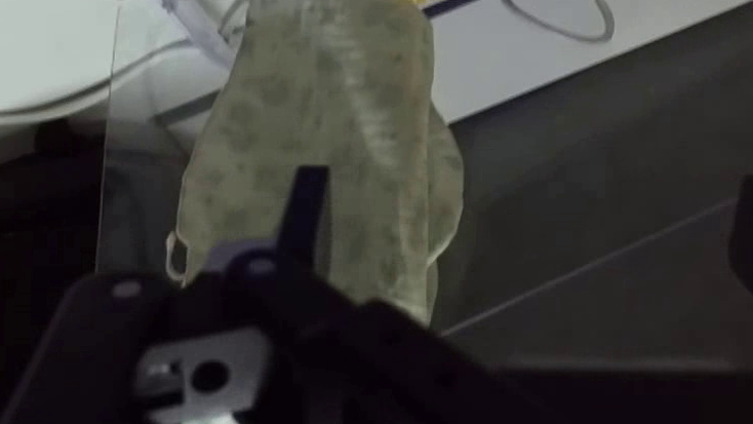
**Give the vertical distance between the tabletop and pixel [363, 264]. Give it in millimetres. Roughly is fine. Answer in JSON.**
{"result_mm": 370}

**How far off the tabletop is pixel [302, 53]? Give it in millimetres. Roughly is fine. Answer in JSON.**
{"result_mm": 256}

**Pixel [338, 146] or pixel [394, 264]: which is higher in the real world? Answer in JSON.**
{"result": "pixel [394, 264]"}

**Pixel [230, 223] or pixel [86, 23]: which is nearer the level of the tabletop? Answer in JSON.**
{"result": "pixel [86, 23]"}

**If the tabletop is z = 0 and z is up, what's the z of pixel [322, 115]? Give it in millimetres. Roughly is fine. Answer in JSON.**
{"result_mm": 291}

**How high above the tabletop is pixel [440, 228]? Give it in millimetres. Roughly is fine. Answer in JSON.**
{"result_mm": 367}

